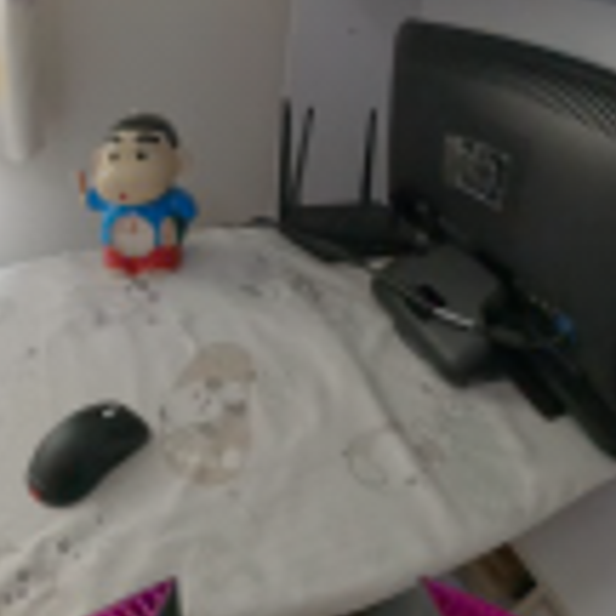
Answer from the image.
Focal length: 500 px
* **depth to the white table at pixel (293, 476):** 42.5 centimeters
* **the point at (590, 225) range from camera:** 40.4 centimeters
* **the point at (213, 99)/the monitor at pixel (567, 191) closer to camera:** the monitor at pixel (567, 191)
* **measured depth of the point at (2, 607):** 27.2 centimeters
* **farther one between the point at (373, 367) and the point at (168, 487):** the point at (373, 367)
